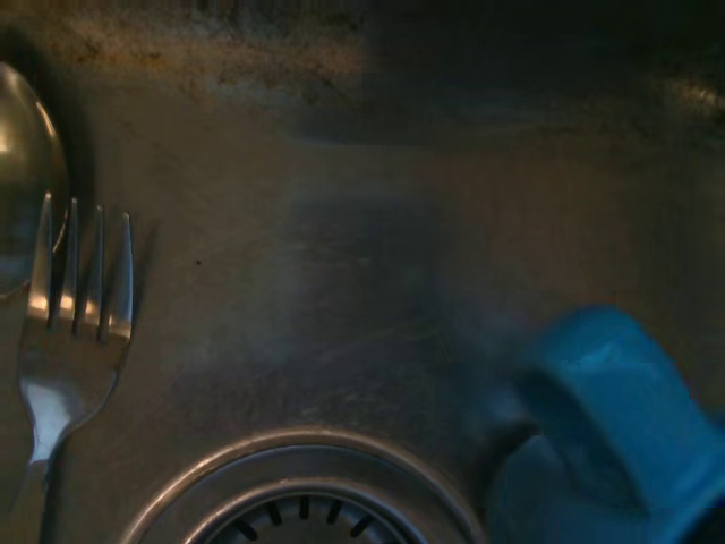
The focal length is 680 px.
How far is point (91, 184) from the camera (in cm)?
19.6
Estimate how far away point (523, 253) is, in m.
0.208
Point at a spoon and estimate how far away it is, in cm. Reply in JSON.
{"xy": [34, 170], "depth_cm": 18.5}
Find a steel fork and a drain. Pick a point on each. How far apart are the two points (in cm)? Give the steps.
Steel fork: at (71, 348), depth ≈ 19.5 cm
Drain: at (298, 518), depth ≈ 20.2 cm
Offset across the image ≈ 8.2 cm
Depth offset = 20.2 − 19.5 = 0.7 cm
Total distance = √(offset across the image² + depth offset²) = √(8.2² + 0.7²) = 8.2 cm
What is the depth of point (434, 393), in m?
0.206
